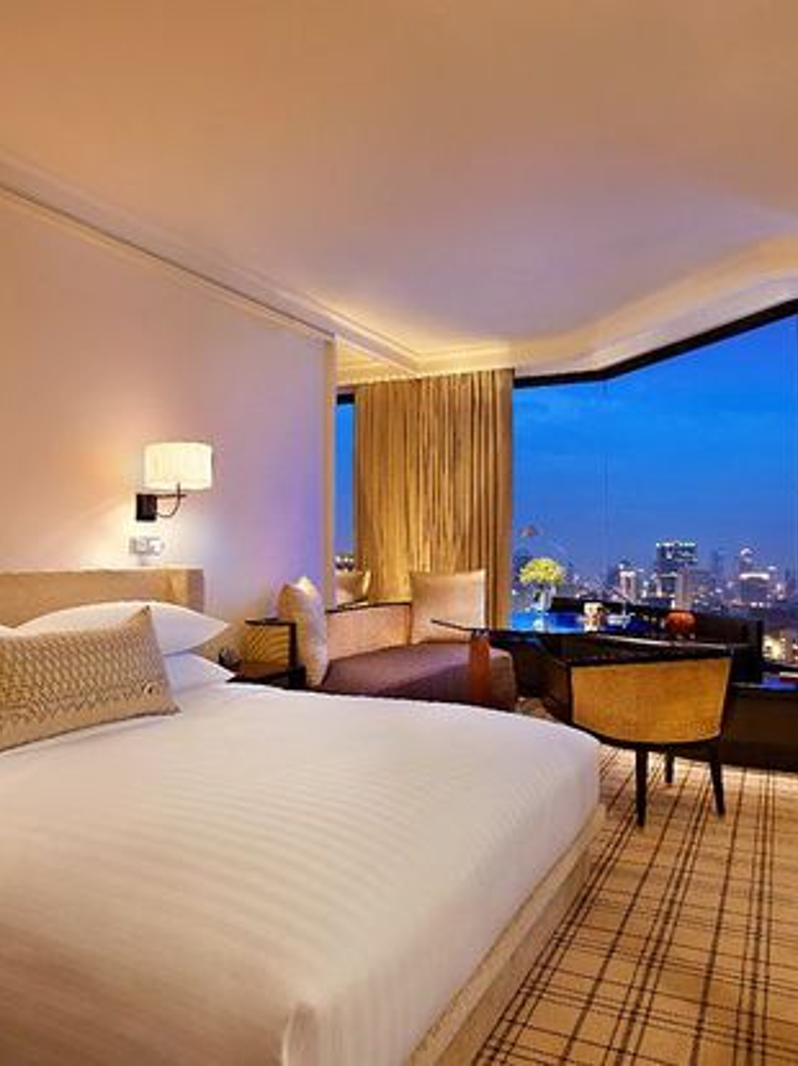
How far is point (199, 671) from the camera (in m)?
3.051
